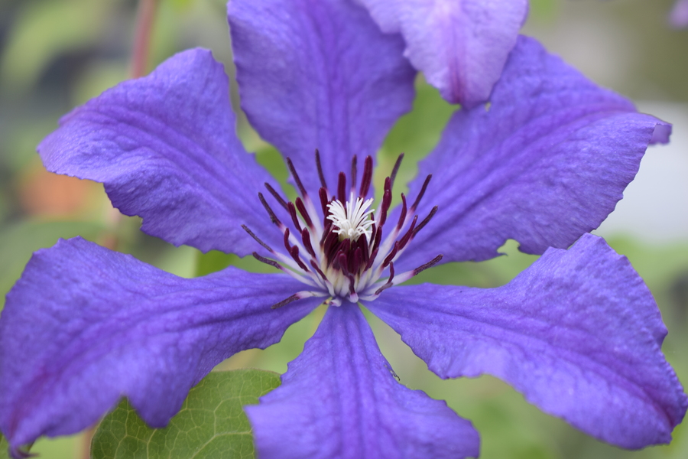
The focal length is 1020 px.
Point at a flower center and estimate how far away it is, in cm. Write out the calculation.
Location: (344, 237)
Edges: (254, 252), (426, 223)
Apparent size = sqrt((426 - 254)**2 + (252 - 223)**2) = 174 px
True size ~ 3.2 cm
Depth = focal length * true size / apparent size = 1020 * 3.2 / 174 = 18.8 cm
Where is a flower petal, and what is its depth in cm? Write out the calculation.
Location: (530, 163)
Edges: (402, 259), (624, 99)
Apparent size = sqrt((624 - 402)**2 + (259 - 99)**2) = 274 px
True size ~ 5.1 cm
Depth = focal length * true size / apparent size = 1020 * 5.1 / 274 = 19.0 cm
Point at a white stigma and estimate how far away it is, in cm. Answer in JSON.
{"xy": [352, 218], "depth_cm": 18.7}
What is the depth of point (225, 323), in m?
0.172
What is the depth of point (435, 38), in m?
0.189
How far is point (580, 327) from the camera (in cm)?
16.2
